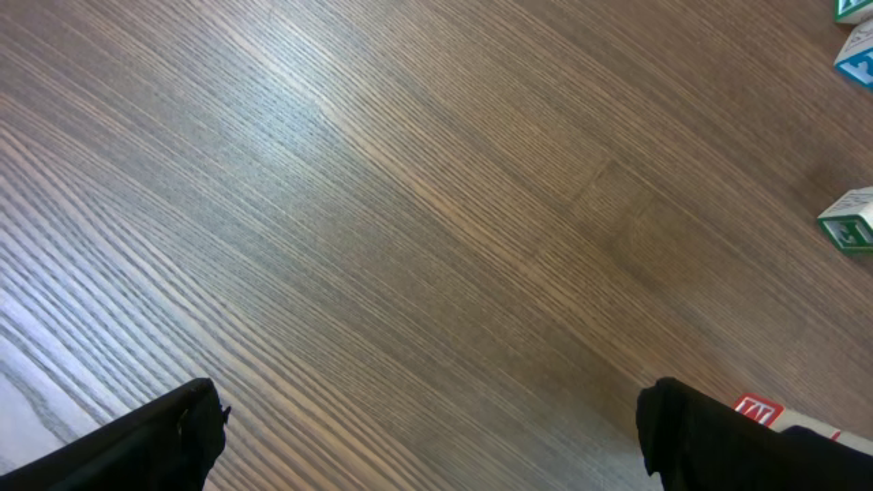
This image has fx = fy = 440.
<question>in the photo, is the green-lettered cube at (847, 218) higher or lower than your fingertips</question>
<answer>Higher.</answer>
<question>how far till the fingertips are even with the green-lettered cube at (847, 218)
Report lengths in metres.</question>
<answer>Approx. 0.181 m.</answer>
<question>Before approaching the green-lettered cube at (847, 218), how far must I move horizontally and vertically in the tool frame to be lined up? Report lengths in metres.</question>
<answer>Right 0.253 m, down 0.032 m.</answer>
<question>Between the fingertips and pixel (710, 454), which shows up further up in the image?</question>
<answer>The fingertips.</answer>
